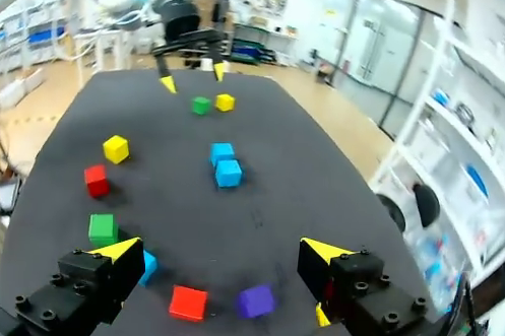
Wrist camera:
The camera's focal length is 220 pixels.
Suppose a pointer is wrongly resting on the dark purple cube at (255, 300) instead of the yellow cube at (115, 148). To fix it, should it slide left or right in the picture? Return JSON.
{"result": "left"}
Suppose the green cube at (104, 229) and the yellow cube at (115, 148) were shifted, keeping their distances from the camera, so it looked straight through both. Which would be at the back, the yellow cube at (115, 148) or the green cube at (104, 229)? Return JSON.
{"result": "the yellow cube"}
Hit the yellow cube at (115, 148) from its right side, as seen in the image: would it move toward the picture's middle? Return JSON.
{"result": "no"}
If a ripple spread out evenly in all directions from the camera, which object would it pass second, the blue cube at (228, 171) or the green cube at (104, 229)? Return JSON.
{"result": "the blue cube"}
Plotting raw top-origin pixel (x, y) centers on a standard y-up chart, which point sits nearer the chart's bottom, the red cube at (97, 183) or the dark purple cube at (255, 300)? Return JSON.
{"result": "the red cube"}
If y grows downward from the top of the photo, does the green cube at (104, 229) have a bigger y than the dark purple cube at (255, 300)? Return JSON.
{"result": "no"}
